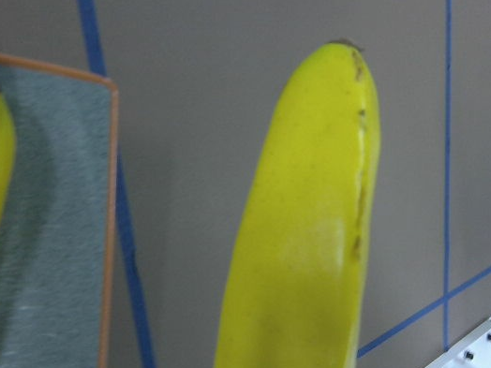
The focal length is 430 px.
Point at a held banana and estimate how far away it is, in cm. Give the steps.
Pixel: (303, 245)
Edges: (244, 215), (370, 229)
Span in pixels = sqrt((370 - 244)^2 + (229 - 215)^2) = 127 px
Physical span: about 3.6 cm
Distance = focal length * physical span / span in pixels = 430 * 3.6 / 127 = 12.2 cm
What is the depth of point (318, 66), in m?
0.134
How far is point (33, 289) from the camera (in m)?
0.229
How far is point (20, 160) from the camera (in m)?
0.215
